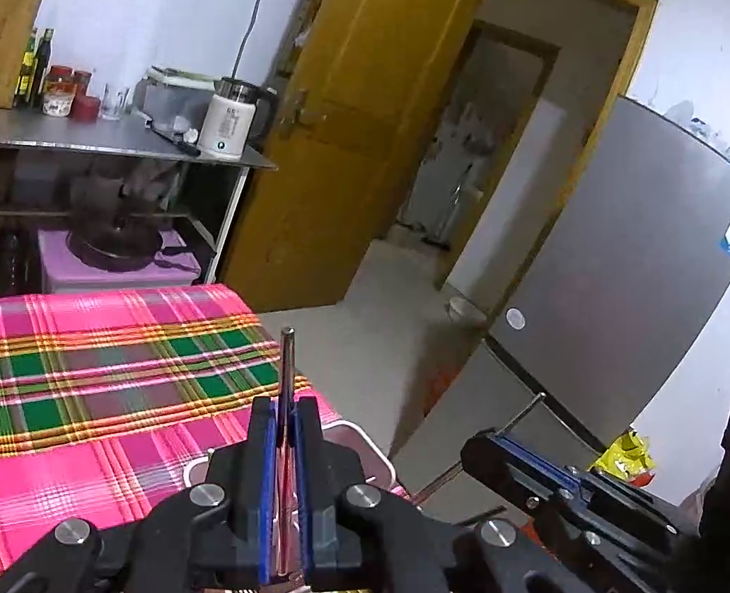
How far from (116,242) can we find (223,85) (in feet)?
1.95

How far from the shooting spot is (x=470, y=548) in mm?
70

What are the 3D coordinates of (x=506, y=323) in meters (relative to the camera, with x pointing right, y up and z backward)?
(0.403, -0.075, -1.183)

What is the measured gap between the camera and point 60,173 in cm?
114.3

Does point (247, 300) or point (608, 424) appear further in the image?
point (247, 300)

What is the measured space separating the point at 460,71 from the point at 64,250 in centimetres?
323.9

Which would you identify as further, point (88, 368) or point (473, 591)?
point (88, 368)

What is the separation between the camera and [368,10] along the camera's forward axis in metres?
1.33

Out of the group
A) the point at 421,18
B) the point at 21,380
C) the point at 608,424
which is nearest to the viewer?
the point at 21,380

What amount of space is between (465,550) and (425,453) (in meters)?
1.40

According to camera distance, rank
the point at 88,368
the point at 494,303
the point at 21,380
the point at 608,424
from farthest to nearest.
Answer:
the point at 494,303, the point at 608,424, the point at 88,368, the point at 21,380

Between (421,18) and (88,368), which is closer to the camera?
(88,368)

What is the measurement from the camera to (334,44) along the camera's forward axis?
133.7cm

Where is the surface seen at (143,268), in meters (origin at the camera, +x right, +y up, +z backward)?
(-0.698, 0.090, -1.253)

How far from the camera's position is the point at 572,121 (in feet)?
8.20

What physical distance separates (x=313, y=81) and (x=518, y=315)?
101.6 centimetres

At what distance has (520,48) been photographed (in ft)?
8.95

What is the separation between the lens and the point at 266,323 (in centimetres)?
188.1

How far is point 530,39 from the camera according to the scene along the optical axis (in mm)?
2582

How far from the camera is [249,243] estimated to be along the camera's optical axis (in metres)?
1.62

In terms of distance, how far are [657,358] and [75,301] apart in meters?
1.19

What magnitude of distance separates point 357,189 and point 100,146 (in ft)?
3.83

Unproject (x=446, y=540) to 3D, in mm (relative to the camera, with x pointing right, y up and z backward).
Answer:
(17, -45, -72)
